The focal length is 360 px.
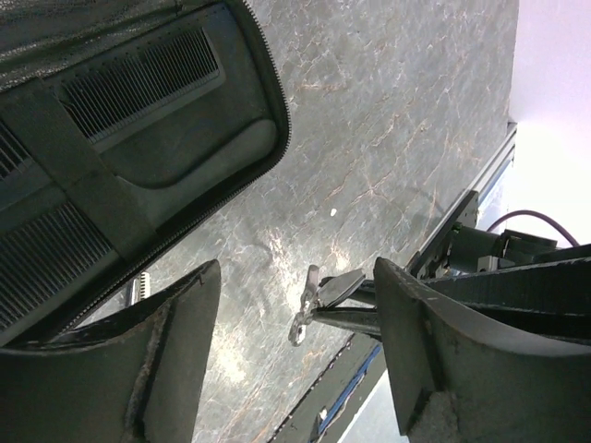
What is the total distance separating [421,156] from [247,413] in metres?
0.304

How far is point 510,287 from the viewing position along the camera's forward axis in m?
0.137

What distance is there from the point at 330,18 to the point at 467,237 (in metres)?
0.345

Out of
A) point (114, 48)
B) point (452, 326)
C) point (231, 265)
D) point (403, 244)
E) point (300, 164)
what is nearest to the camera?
point (452, 326)

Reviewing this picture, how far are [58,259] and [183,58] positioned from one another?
10.2cm

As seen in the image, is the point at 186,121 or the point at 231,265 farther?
the point at 231,265

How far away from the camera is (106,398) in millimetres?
63

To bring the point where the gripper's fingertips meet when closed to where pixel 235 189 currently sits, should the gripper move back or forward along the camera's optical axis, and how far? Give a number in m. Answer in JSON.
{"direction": "forward", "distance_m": 0.052}

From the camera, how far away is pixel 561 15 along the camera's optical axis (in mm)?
523

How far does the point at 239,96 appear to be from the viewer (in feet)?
0.625

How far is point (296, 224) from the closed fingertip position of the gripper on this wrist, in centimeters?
11.9

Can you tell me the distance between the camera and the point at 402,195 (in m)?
0.384

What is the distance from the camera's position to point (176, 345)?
96 mm

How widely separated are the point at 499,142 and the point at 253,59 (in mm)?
551

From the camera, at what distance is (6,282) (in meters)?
0.134

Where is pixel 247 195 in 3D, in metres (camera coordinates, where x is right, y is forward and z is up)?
(-0.033, 0.225, 0.017)

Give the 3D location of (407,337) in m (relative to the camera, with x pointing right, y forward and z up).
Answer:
(0.030, 0.103, -0.033)

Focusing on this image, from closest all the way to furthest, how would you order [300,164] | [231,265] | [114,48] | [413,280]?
[413,280]
[114,48]
[231,265]
[300,164]

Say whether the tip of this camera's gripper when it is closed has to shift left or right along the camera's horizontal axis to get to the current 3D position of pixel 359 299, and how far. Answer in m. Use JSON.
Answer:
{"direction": "right", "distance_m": 0.028}

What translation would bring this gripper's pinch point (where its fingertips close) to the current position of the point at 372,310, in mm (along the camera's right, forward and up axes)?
(33, 11, -20)

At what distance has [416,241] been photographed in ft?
1.451

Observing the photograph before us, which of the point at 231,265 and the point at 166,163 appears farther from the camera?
the point at 231,265

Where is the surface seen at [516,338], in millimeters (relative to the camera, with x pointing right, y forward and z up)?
(43, 72, -23)

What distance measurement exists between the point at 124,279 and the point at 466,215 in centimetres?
48.9

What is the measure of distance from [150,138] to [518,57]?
0.620m

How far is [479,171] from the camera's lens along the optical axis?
0.560 meters

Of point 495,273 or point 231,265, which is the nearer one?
point 495,273
